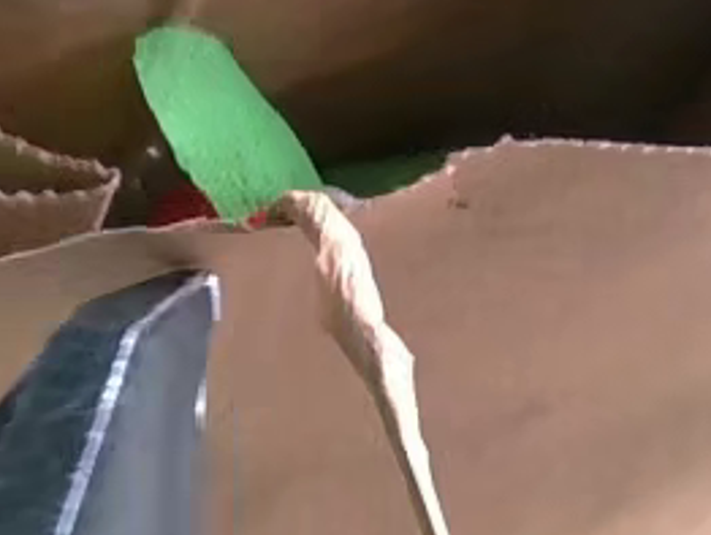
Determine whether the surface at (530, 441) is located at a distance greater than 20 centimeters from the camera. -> No.
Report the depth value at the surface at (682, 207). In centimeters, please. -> From the viewpoint of this photo, the surface at (682, 207) is 12.8 centimeters away.
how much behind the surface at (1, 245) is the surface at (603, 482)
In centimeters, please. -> Relative to the surface at (1, 245), the surface at (603, 482) is further back by 6.8 centimeters.
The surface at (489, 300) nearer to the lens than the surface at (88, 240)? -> No.
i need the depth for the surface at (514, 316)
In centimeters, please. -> In this image, the depth of the surface at (514, 316) is roughly 13.4 centimeters.
